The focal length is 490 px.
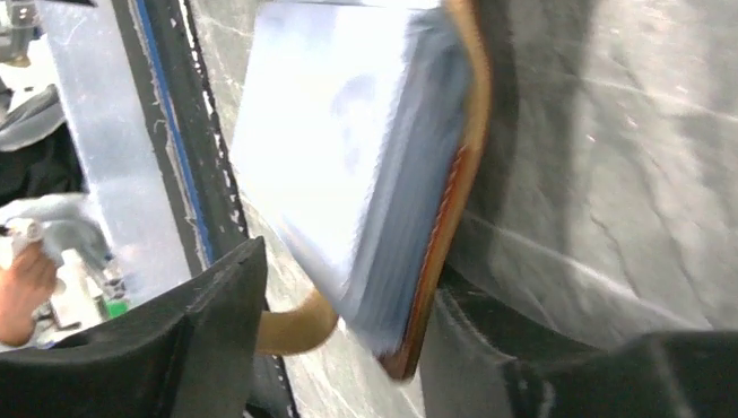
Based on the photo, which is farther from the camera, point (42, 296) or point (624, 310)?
point (42, 296)

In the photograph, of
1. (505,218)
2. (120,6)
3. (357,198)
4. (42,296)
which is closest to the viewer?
(357,198)

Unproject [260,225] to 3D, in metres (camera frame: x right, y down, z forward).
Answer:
(-0.055, 0.008, 0.247)

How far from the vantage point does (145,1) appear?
28.0 centimetres

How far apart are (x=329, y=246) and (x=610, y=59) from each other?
6.8 cm

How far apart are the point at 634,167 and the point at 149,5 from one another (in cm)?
27.9

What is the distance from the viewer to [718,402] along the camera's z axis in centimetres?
3.1

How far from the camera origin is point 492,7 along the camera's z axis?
108 millimetres

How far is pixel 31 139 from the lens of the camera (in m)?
0.941

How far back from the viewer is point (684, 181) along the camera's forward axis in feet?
0.294

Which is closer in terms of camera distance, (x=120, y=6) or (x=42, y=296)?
(x=120, y=6)

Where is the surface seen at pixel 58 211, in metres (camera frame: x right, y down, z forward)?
(-0.597, 0.006, 0.919)

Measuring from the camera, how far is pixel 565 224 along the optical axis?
0.111 meters

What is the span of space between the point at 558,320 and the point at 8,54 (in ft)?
3.451

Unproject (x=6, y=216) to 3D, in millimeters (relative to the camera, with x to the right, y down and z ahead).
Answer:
(-682, 14, 894)

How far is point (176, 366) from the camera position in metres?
0.075

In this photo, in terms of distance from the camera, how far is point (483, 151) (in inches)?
4.84

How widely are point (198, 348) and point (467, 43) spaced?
0.247ft

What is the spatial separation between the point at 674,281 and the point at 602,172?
0.081 feet

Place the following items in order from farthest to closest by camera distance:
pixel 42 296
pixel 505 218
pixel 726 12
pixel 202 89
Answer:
pixel 42 296 > pixel 202 89 > pixel 505 218 > pixel 726 12

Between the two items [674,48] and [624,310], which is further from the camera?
[624,310]

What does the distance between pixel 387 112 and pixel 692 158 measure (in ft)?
0.182

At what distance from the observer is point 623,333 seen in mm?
109
